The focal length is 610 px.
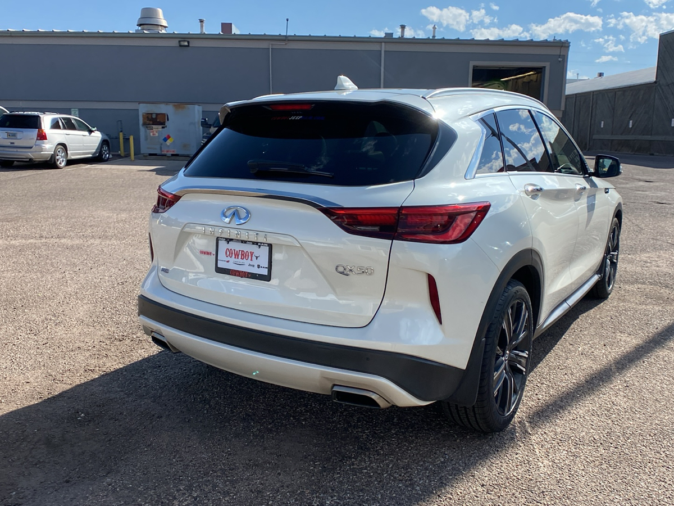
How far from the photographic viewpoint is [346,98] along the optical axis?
2.96 m

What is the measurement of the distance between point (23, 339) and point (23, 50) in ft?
83.5

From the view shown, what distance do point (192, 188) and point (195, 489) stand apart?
4.56 feet

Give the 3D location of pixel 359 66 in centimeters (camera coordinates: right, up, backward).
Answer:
(96, 780, -2543)

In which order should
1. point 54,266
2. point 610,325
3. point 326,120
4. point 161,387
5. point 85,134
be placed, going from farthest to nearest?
point 85,134, point 54,266, point 610,325, point 161,387, point 326,120

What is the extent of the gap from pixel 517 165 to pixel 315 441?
1.85 meters

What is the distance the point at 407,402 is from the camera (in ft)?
8.56

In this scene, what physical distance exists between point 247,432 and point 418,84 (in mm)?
23915

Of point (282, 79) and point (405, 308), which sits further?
point (282, 79)

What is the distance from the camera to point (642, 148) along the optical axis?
35.9 metres

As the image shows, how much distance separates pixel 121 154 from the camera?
2468cm

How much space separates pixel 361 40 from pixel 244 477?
2452cm

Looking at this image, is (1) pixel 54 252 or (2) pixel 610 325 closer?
(2) pixel 610 325

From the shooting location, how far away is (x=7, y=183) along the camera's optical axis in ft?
46.8

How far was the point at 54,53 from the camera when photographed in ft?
84.3

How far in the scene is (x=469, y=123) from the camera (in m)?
3.01

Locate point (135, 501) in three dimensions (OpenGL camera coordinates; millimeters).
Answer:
(-843, -1037, -2576)

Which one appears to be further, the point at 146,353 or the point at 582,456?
the point at 146,353

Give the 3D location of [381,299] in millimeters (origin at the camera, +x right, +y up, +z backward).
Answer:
(189, -198, -2559)

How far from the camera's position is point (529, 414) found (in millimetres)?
3363

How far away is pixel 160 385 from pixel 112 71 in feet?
82.3

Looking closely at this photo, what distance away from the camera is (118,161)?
22.2 m

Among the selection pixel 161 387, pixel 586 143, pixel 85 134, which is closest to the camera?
pixel 161 387
